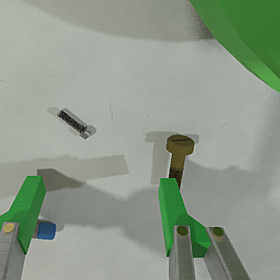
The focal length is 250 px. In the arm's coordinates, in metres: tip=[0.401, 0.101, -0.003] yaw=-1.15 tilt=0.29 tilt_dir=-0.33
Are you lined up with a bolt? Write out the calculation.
Bolt: pixel (75, 124)
Where the gripper would land: (98, 171)
Error right in the picture ~ -0.012 m
Error up in the picture ~ 0.033 m
Picture right, in the arm's axes = (cos(yaw), sin(yaw)) = (cos(-1.15), sin(-1.15)) = (0.408, -0.913)
Picture up, in the arm's axes = (-sin(yaw), cos(yaw)) = (0.913, 0.408)
Move = error right * picture right + error up * picture up = -0.012 * (0.408, -0.913) + 0.033 * (0.913, 0.408) = (0.025, 0.024) m
Target = tip + move = (0.401, 0.101) + (0.025, 0.024) = (0.426, 0.125) m
Distance to move = sqrt(0.025**2 + 0.024**2) = 0.035 m
Lined up (within 0.02 m)? 0.035 >= 0.02, so no
